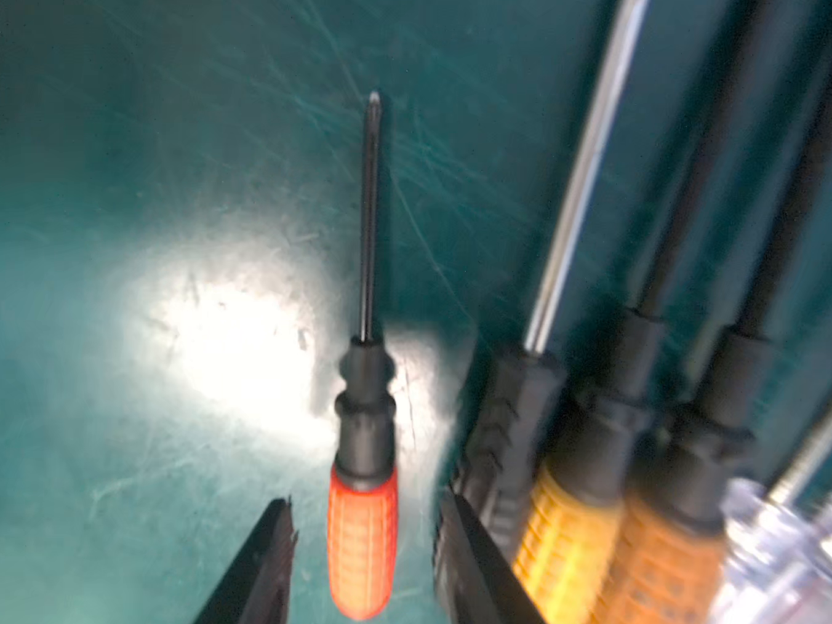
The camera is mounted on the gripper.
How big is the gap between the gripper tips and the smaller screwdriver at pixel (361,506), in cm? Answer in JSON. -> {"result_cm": 0.8}
